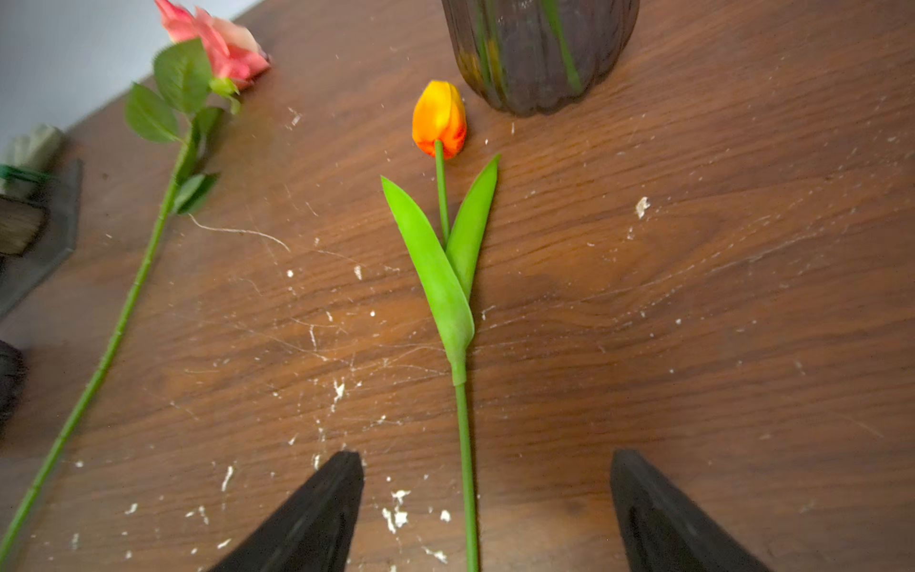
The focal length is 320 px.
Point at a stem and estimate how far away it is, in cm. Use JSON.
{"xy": [440, 148], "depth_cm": 19.7}
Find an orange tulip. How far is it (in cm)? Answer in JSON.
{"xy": [440, 117], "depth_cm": 19.6}
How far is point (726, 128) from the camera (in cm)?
16.2
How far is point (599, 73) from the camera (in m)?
0.180
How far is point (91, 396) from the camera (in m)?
0.265
